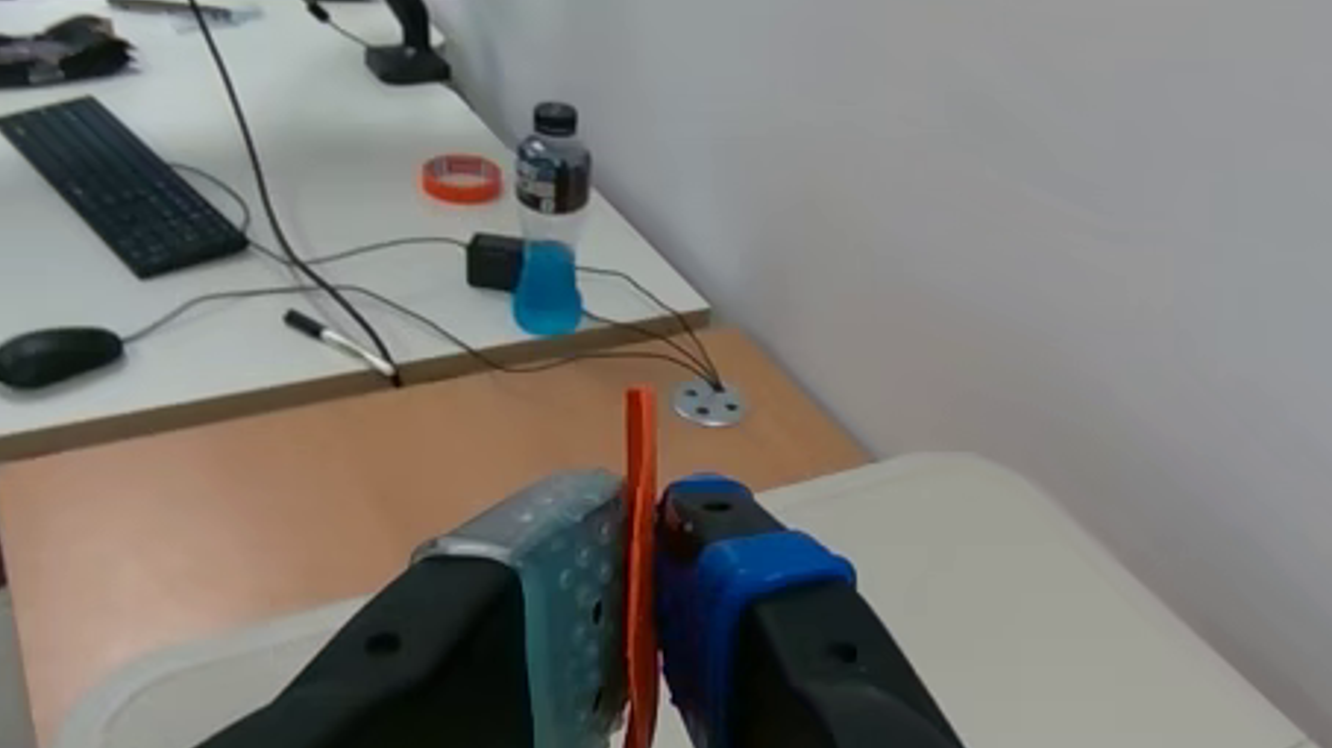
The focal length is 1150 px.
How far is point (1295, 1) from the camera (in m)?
0.630
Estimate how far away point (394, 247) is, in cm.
123.9
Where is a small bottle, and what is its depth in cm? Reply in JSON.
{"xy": [553, 159], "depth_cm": 103.9}
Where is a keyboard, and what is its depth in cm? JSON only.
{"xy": [136, 203], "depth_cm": 121.4}
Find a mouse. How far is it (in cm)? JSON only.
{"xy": [57, 353], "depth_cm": 98.5}
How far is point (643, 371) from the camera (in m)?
1.145
